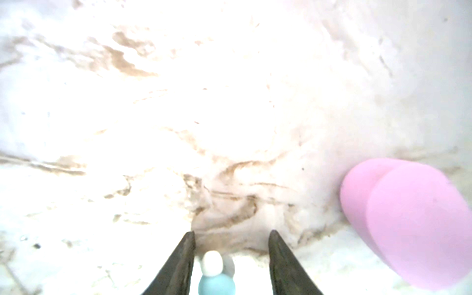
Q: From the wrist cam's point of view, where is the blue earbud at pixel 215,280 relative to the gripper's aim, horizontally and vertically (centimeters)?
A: Left: 0.8 centimetres; down: 1.1 centimetres
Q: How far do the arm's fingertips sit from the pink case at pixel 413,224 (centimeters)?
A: 8.6 centimetres
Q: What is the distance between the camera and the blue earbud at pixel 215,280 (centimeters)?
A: 8.7 centimetres
